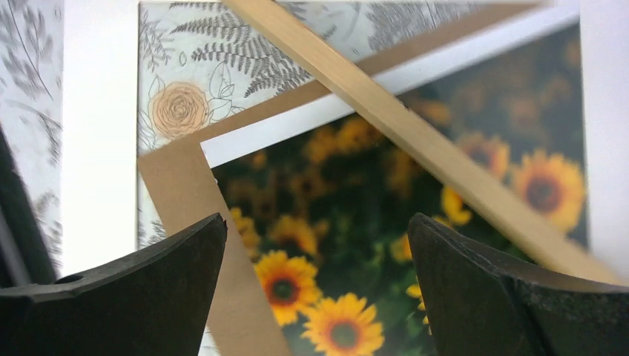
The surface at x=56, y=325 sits 5.5 centimeters from the camera.
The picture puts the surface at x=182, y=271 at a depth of 10.3 centimeters.
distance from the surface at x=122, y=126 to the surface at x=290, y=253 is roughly 14.1 centimeters
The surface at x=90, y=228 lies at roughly 21.1 centimeters from the camera.
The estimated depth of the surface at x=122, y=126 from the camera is 21.4 centimeters.
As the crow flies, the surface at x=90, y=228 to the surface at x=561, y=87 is 33.4 centimeters.
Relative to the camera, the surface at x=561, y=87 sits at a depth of 22.0 centimeters.
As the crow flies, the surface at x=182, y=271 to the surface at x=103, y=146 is 15.8 centimeters.
